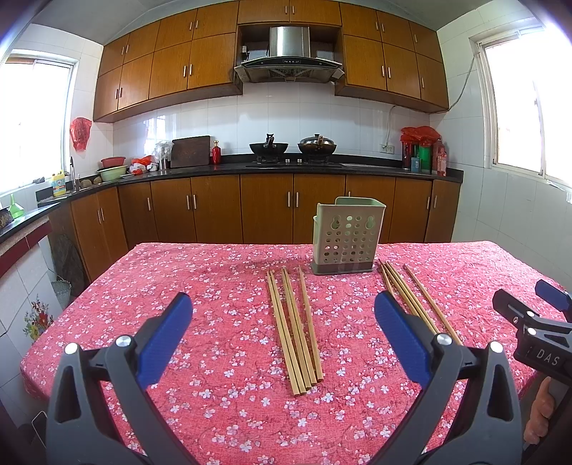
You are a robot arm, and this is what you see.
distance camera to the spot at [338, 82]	1.61 meters
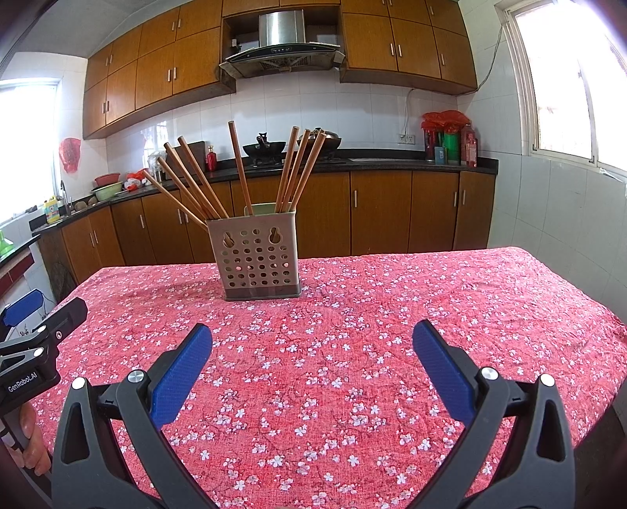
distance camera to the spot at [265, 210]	0.38 meters
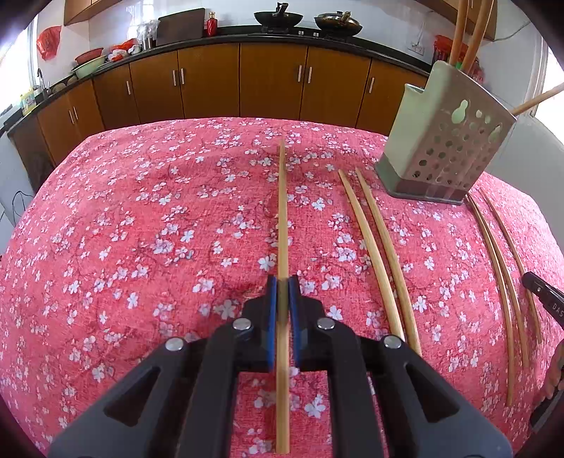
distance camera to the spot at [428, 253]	0.15 meters
